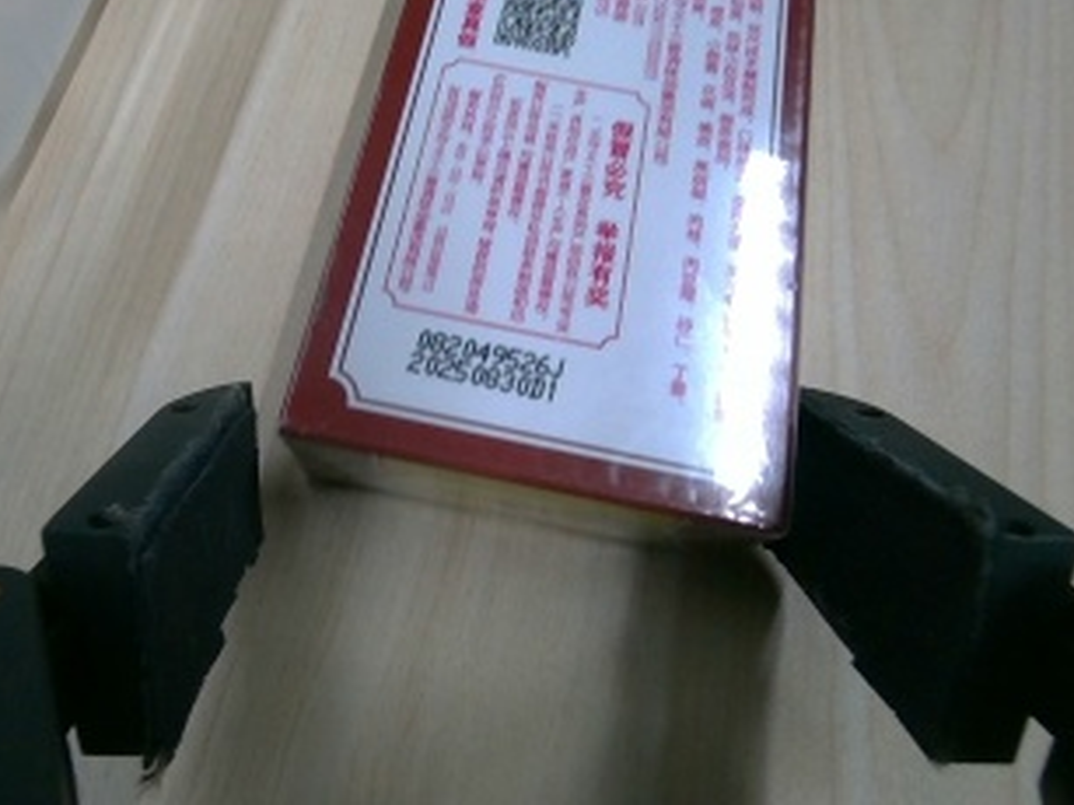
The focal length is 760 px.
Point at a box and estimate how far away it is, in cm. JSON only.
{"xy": [547, 355], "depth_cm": 9.1}
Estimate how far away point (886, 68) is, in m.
0.139
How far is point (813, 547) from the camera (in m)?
0.084
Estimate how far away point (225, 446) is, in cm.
7.8
